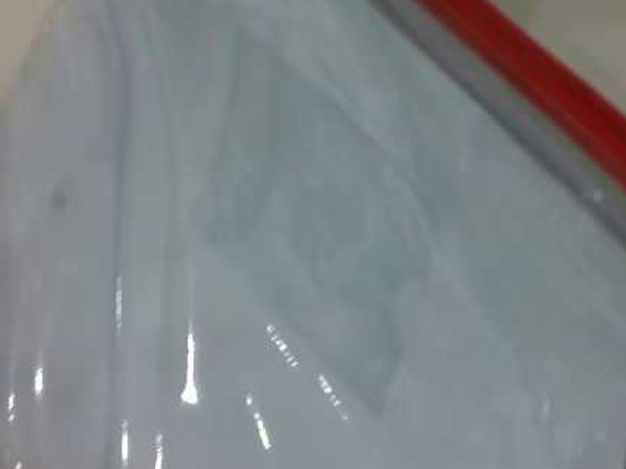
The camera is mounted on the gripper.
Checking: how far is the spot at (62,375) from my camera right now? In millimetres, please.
roughly 306 mm
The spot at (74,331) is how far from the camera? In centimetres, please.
roughly 30.8 cm
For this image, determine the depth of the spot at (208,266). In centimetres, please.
roughly 27.9 cm
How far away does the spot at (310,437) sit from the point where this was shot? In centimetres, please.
roughly 24.6 cm
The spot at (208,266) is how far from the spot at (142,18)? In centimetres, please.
roughly 10.0 cm
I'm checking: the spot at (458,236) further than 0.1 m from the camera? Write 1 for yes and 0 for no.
1
